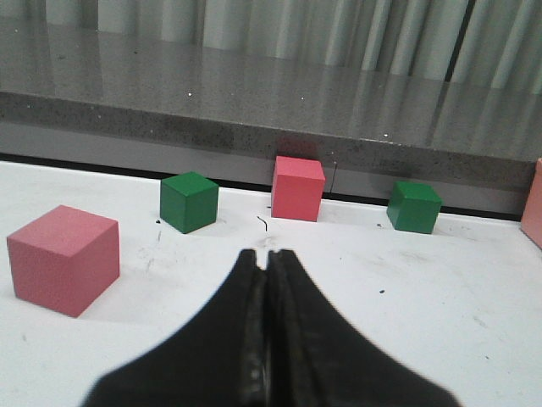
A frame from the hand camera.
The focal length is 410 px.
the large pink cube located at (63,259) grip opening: 9.5 cm
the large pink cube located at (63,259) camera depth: 31.6 cm
